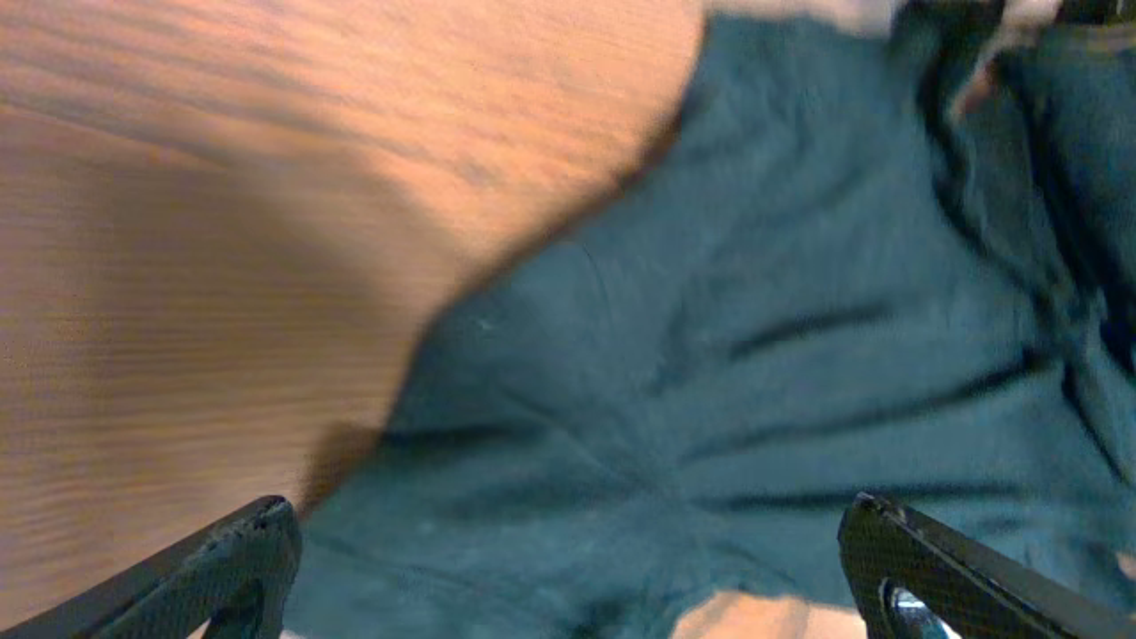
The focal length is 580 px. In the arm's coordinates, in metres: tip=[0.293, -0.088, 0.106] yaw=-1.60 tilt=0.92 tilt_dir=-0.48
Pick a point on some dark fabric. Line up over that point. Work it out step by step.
Dark fabric: pixel (783, 345)
Where the gripper would land: (393, 524)
Offset right in the image: about 0.194 m
Offset up in the image: about 0.092 m
Image right, in the arm's axes = (cos(yaw), sin(yaw)) = (cos(-1.60), sin(-1.60)) = (-0.029, -1.000)
Image up, in the arm's axes = (-sin(yaw), cos(yaw)) = (1.000, -0.029)
Move = offset right * image right + offset up * image up = 0.194 * (-0.029, -1.000) + 0.092 * (1.000, -0.029) = (0.086, -0.197) m
Target = tip + move = (0.293, -0.088) + (0.086, -0.197) = (0.379, -0.285) m
Distance to move = sqrt(0.086^2 + (-0.197)^2) = 0.215 m
Already lined up (within 0.02 m)? 0.215 >= 0.02, so no
